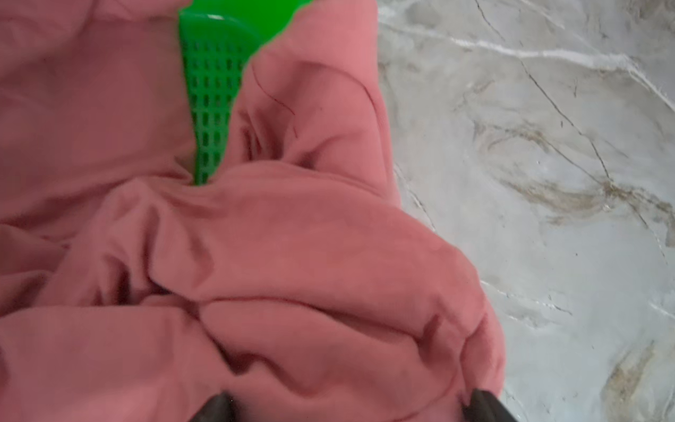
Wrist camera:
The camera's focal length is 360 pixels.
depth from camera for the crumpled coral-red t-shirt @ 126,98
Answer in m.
0.192 m
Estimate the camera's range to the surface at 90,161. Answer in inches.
7.2 in
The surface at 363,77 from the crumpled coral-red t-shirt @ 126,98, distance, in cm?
13.9 cm
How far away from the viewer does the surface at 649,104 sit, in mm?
267 mm
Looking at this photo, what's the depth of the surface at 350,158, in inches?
4.6 in
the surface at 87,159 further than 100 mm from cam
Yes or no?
yes
